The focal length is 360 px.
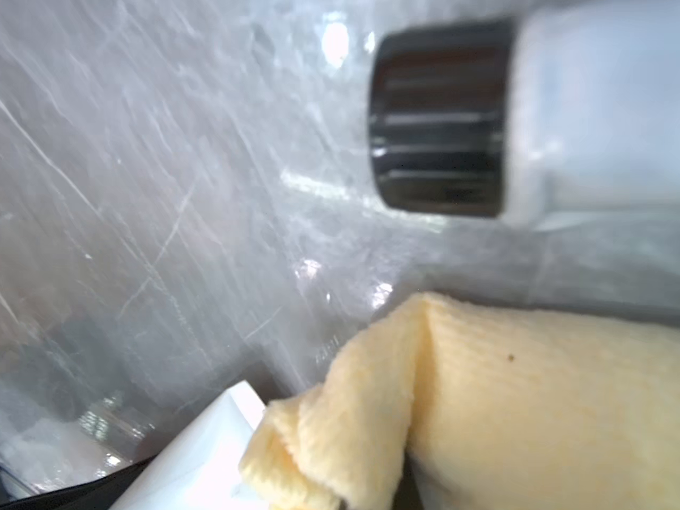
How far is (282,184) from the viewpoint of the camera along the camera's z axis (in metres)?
0.097

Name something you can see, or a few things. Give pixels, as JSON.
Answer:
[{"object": "fluffy yellow cloth", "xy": [571, 432]}]

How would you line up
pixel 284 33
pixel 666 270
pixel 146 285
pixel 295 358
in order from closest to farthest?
pixel 666 270
pixel 284 33
pixel 295 358
pixel 146 285

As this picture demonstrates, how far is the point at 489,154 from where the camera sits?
44 mm

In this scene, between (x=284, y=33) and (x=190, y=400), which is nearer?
(x=284, y=33)

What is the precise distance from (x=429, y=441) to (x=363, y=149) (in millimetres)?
63

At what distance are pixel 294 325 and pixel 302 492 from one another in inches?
1.68

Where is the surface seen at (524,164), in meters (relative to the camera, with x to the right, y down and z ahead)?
(0.023, -0.011, 0.042)

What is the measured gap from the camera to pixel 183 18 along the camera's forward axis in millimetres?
97

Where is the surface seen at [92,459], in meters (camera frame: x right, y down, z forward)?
(-0.135, 0.106, 0.215)

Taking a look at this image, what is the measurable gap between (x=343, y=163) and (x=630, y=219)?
0.061 metres

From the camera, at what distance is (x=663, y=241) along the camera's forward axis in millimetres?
60

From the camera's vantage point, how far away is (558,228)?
6.8 centimetres

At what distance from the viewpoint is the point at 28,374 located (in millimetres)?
217

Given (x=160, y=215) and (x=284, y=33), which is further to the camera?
(x=160, y=215)

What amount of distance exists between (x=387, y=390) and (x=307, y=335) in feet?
0.129

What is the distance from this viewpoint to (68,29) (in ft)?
0.387

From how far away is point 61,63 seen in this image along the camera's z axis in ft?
0.407
